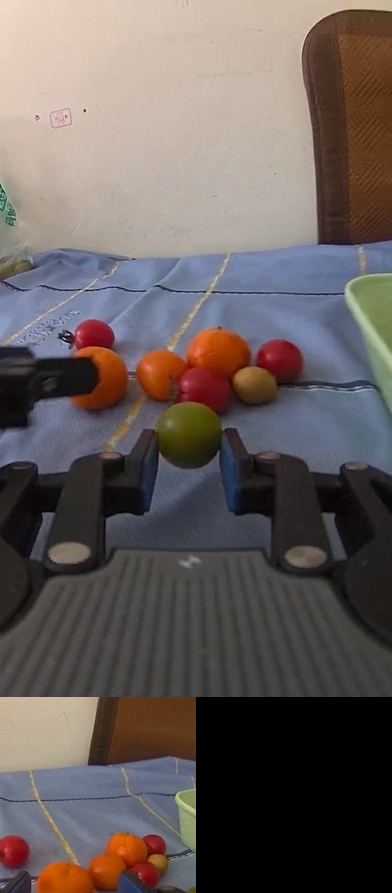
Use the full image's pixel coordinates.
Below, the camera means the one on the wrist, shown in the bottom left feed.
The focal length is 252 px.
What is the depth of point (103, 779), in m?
0.42
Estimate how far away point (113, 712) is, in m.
0.41
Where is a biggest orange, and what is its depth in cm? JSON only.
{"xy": [65, 886], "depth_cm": 16.8}
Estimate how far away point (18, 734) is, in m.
0.40
